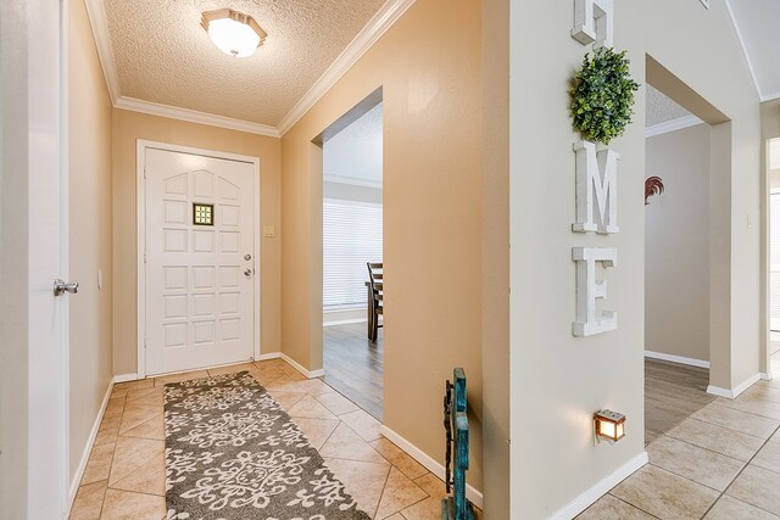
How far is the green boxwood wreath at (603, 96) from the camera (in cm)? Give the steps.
Endpoints: (604, 47), (604, 145)
Actual size ≈ 38.8 cm
Apparent size = 145 - 47 = 98 px
Focal length ≈ 350 px
Depth = focal length · actual size / apparent size = 350 · 38.8 / 98 = 138.6 cm
